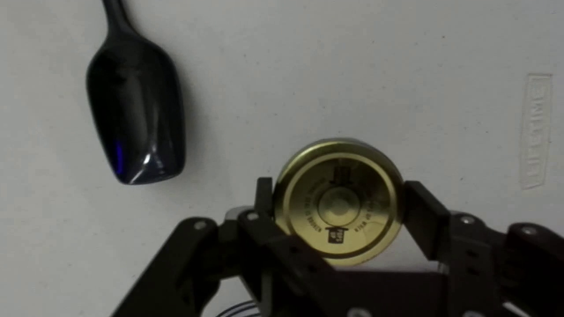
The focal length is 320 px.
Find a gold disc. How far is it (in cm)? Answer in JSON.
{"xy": [337, 190], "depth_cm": 15.7}
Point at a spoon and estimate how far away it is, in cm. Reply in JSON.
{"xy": [132, 78], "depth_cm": 18.3}
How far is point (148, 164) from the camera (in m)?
0.18
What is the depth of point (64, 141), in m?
0.21
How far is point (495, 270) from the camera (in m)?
0.09
